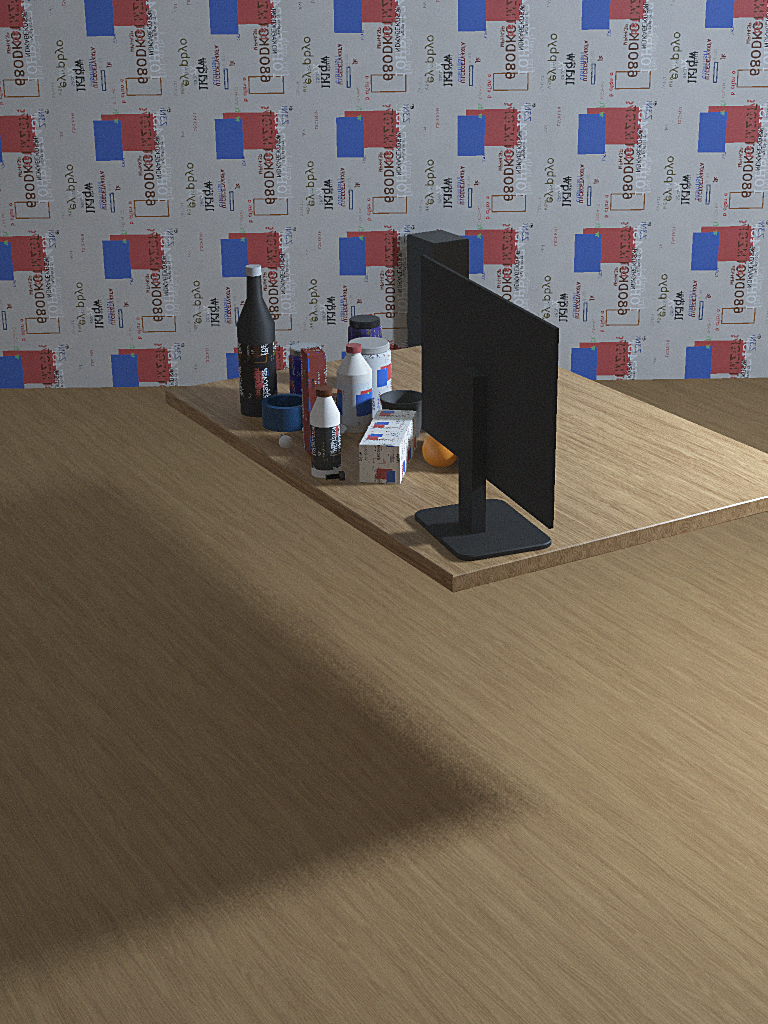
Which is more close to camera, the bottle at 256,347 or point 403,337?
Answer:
The bottle at 256,347
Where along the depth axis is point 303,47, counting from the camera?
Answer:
5.30 m
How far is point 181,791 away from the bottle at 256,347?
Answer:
0.89 m
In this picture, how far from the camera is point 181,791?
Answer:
3.26 m
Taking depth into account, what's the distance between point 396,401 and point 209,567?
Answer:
1.18 m
